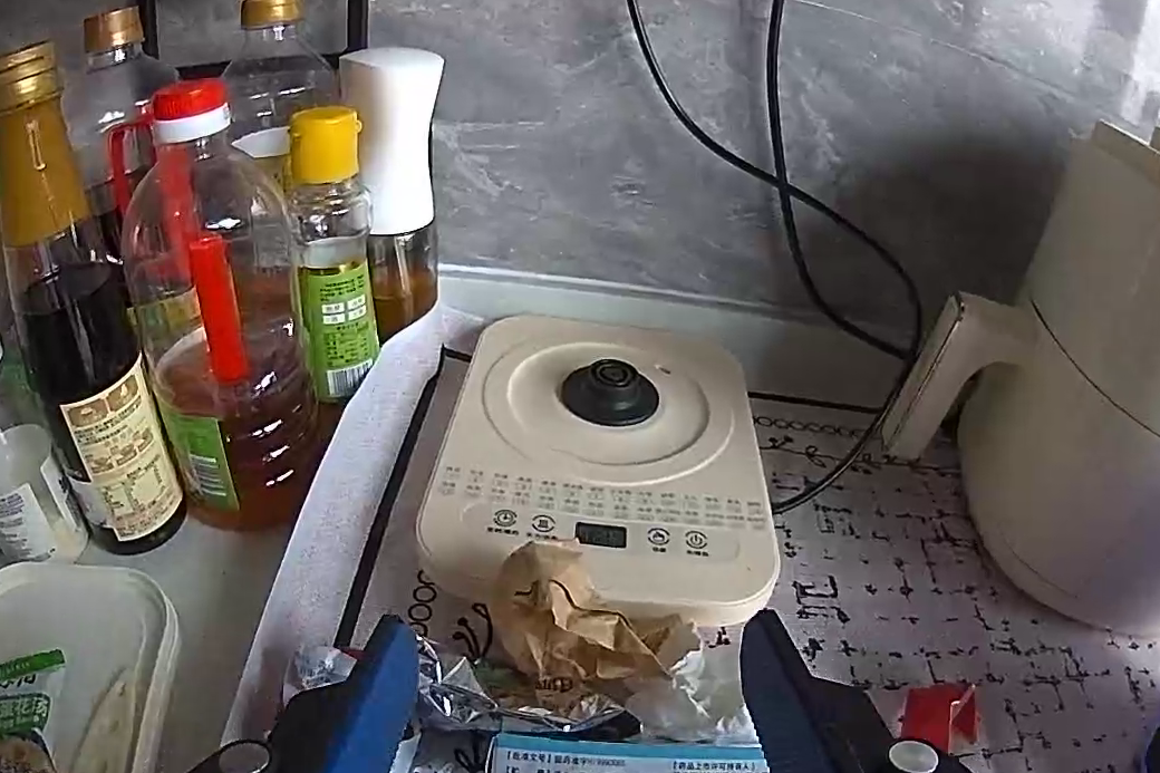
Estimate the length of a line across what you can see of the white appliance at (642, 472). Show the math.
Actual size ≈ 16.9 cm
Endpoints: (441, 450), (766, 486)
Size in pixels = √((766 - 441)² + (486 - 450)²) = 327 px
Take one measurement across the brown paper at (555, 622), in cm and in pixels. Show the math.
Actual size ≈ 6.8 cm
Endpoints: (497, 583), (644, 681)
Size in pixels = √((644 - 497)² + (681 - 583)²) = 177 px
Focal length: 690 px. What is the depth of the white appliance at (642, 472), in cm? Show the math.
Depth = focal length × actual size / size in pixels = 690 × 16.9 / 327 = 35.7 cm
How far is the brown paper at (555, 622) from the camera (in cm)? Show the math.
Depth = focal length × actual size / size in pixels = 690 × 6.8 / 177 = 26.5 cm
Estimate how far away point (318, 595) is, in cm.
29.3
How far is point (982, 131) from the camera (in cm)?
35.5
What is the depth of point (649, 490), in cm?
34.1
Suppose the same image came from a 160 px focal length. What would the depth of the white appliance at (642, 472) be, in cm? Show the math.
Depth = focal length × actual size / size in pixels = 160 × 16.9 / 327 = 8.3 cm
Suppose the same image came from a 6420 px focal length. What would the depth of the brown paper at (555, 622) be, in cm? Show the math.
Depth = focal length × actual size / size in pixels = 6420 × 6.8 / 177 = 246.6 cm
